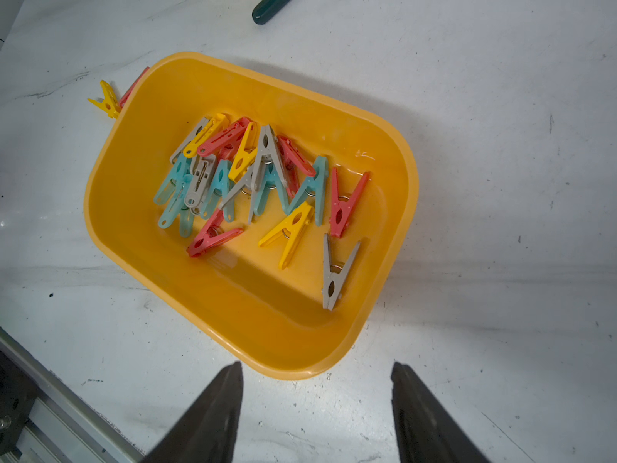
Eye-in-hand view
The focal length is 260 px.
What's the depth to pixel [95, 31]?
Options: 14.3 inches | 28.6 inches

14.3 inches

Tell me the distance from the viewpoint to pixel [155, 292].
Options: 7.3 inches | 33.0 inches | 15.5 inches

7.3 inches

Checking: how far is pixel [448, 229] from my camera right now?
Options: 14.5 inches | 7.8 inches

7.8 inches

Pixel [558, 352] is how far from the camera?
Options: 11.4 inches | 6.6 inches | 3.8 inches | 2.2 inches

6.6 inches

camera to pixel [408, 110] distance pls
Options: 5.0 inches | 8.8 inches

8.8 inches

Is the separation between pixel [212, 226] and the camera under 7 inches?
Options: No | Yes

No

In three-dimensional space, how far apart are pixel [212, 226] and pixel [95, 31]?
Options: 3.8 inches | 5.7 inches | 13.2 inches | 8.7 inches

13.2 inches

